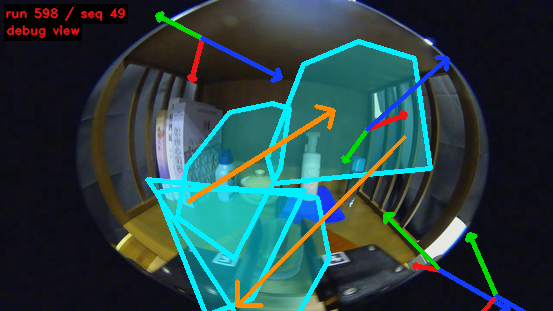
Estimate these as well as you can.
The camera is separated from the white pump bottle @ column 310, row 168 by 312 mm.
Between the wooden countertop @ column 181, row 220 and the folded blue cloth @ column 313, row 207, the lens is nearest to the wooden countertop.
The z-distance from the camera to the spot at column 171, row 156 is 224 mm.
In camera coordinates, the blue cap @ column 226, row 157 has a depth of 284 mm.
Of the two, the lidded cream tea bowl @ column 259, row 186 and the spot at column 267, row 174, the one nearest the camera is the lidded cream tea bowl @ column 259, row 186.
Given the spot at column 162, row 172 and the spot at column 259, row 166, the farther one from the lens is the spot at column 259, row 166.
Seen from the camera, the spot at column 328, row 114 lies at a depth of 359 mm.
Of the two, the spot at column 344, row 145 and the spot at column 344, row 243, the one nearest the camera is the spot at column 344, row 243.
